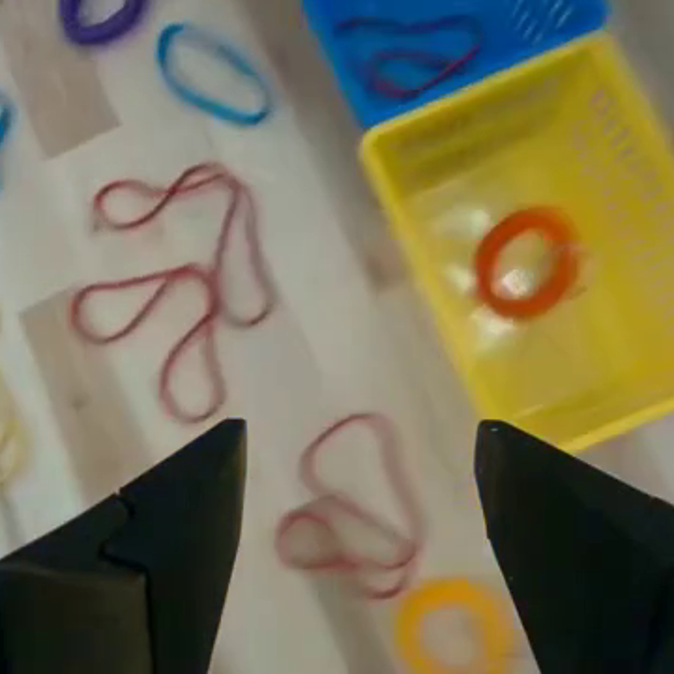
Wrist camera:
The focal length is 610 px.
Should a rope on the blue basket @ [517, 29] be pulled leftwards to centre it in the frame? Yes
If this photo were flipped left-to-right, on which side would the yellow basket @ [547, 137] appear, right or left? Left
